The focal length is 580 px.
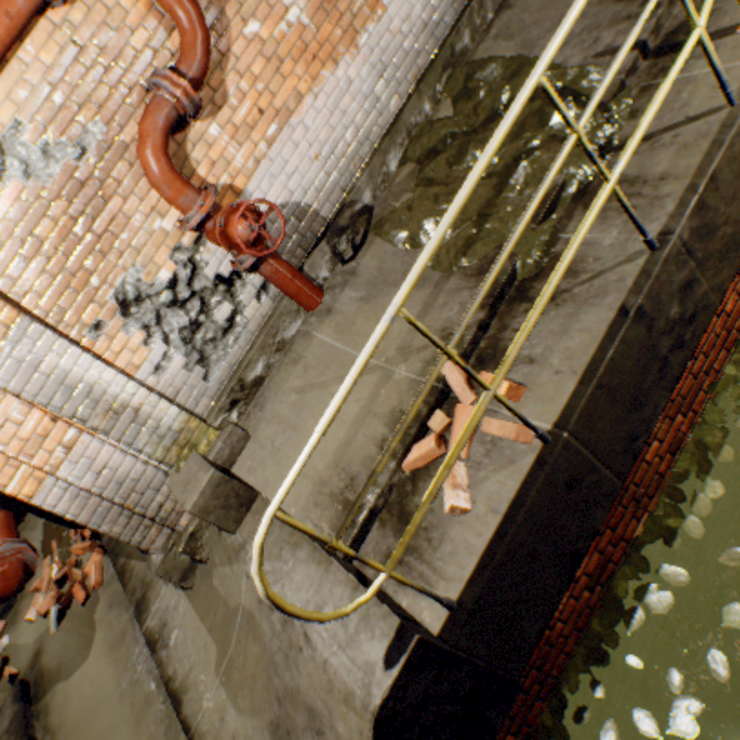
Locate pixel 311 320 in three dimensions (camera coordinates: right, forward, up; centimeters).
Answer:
(-49, 462, 40)

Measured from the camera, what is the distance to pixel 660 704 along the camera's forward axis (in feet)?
15.4

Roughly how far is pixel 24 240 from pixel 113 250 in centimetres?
57

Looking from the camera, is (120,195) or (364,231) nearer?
(120,195)

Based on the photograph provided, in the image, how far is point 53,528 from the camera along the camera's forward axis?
7407 mm

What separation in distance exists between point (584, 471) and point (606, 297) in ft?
3.25

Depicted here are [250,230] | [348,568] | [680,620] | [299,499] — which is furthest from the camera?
[680,620]

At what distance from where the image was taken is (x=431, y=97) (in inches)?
197

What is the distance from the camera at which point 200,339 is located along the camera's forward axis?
4.31m

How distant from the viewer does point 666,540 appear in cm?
387

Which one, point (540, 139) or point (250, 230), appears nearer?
point (250, 230)

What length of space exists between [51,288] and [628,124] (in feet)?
13.1

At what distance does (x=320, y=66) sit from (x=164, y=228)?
1.79m

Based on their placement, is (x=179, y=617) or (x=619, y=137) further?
(x=179, y=617)

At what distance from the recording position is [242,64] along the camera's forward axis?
4.08 m

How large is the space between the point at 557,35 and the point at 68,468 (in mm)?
3819

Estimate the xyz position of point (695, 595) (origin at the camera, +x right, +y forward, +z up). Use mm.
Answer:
(2297, 4645, -1619)

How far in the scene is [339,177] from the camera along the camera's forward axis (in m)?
4.75

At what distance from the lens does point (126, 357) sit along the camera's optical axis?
4001mm

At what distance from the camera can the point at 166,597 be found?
4893 millimetres

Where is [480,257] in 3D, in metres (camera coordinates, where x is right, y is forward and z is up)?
(0.74, 4.21, 0.80)

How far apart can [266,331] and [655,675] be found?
3751 millimetres

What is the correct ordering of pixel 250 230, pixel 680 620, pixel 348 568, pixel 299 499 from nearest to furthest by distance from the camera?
pixel 348 568 < pixel 250 230 < pixel 299 499 < pixel 680 620
